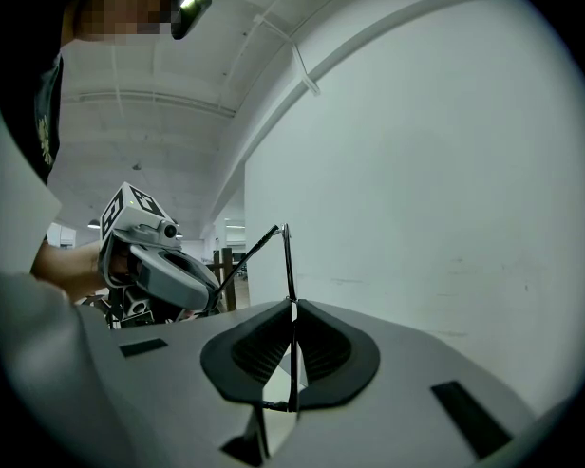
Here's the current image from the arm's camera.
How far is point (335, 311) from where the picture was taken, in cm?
8.6 centimeters
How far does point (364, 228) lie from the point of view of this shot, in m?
0.461 meters
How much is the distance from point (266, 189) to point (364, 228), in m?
0.769 meters
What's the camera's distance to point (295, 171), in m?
0.749 meters
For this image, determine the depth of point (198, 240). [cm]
475.3 centimeters
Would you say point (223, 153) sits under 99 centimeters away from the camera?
no
